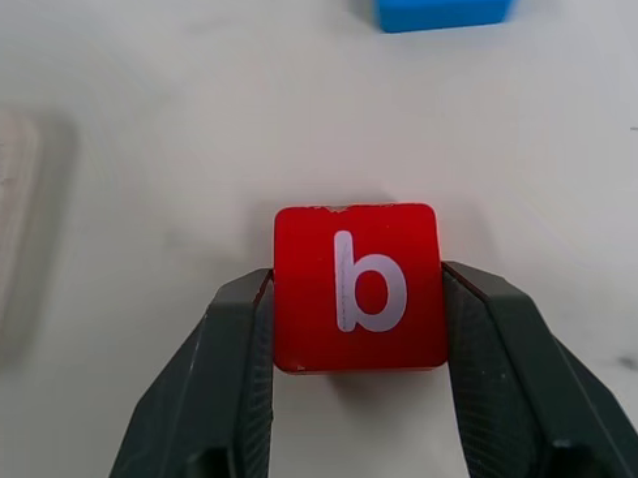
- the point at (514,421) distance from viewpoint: 0.063 m
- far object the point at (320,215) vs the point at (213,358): the point at (320,215)
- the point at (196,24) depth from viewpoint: 0.135 m
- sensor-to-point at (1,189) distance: 0.118 m
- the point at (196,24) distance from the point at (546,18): 0.089 m
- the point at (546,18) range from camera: 0.125 m
